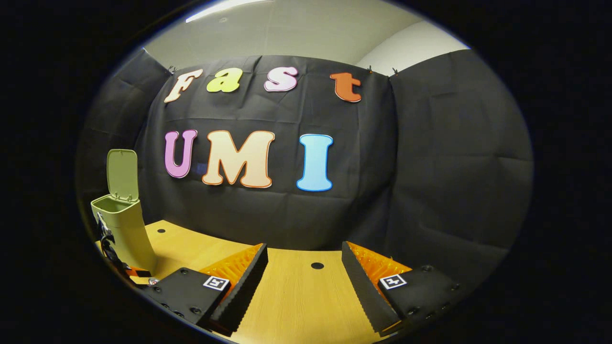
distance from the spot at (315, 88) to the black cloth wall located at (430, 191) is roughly 80 centimeters
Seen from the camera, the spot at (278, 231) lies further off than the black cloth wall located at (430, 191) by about 20 centimeters.
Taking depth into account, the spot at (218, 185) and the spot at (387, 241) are 93 centimeters apart.
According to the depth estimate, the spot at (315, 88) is 69 centimeters from the camera.
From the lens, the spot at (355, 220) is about 73 centimeters away.
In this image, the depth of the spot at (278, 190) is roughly 69 centimeters.
